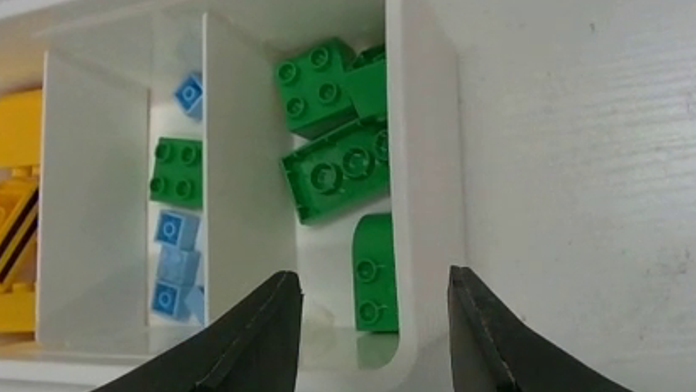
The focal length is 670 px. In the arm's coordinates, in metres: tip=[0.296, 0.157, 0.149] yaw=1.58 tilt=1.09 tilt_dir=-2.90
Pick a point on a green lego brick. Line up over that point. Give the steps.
Green lego brick: pixel (338, 171)
Going straight down, the gripper lands at: (425, 287)
Offset right in the image ≈ -0.067 m
Offset up in the image ≈ 0.052 m
Image right, in the arm's axes = (cos(yaw), sin(yaw)) = (cos(1.58), sin(1.58)) = (-0.009, 1.000)
Image up, in the arm's axes = (-sin(yaw), cos(yaw)) = (-1.000, -0.009)
Move = offset right × image right + offset up × image up = -0.067 × (-0.009, 1.000) + 0.052 × (-1.000, -0.009) = (-0.051, -0.067) m
New position = tip + move = (0.296, 0.157) + (-0.051, -0.067) = (0.245, 0.090) m
Distance to move = √((-0.051)² + (-0.067)²) = 0.084 m
Lined up before the move (within 0.02 m)? 0.084 ≥ 0.02, so no
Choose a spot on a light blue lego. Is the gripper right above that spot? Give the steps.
Light blue lego: pixel (178, 227)
Going straight down, the gripper lands at: (425, 287)
Offset right in the image ≈ -0.153 m
Offset up in the image ≈ 0.033 m
Image right, in the arm's axes = (cos(yaw), sin(yaw)) = (cos(1.58), sin(1.58)) = (-0.009, 1.000)
Image up, in the arm's axes = (-sin(yaw), cos(yaw)) = (-1.000, -0.009)
Move = offset right × image right + offset up × image up = -0.153 × (-0.009, 1.000) + 0.033 × (-1.000, -0.009) = (-0.032, -0.153) m
New position = tip + move = (0.296, 0.157) + (-0.032, -0.153) = (0.264, 0.004) m
Distance to move = √((-0.032)² + (-0.153)²) = 0.156 m
Lined up (within 0.02 m)? 0.156 ≥ 0.02, so no
